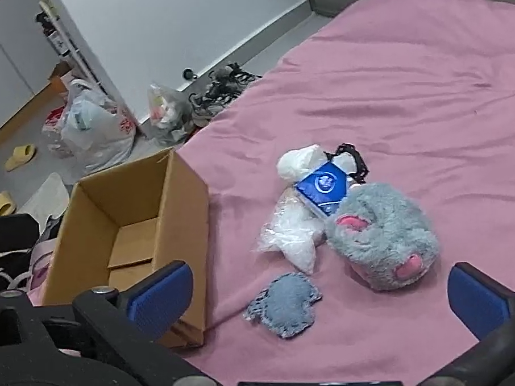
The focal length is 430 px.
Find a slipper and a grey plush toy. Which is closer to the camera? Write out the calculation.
Slipper: at (23, 154), depth ≈ 173.3 cm
Grey plush toy: at (379, 228), depth ≈ 33.9 cm
Comparison: 33.9 < 173.3
Closer: grey plush toy
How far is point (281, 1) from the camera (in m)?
1.718
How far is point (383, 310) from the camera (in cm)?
34.6
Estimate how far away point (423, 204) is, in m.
0.406
